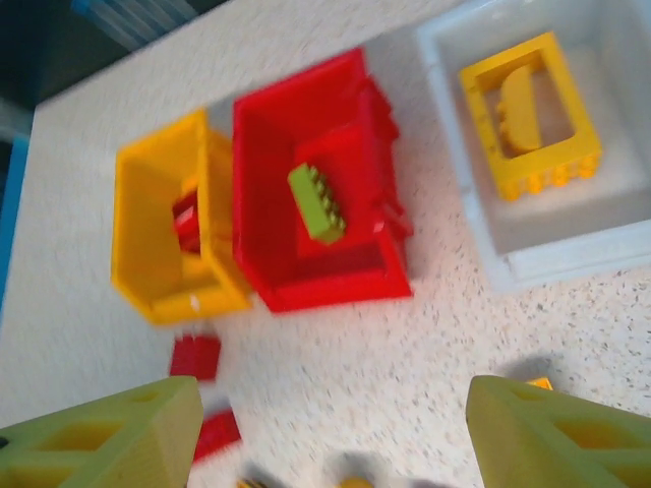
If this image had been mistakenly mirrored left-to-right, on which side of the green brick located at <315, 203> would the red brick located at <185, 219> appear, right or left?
Right.
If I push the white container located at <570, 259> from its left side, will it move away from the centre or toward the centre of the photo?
Away from the centre.
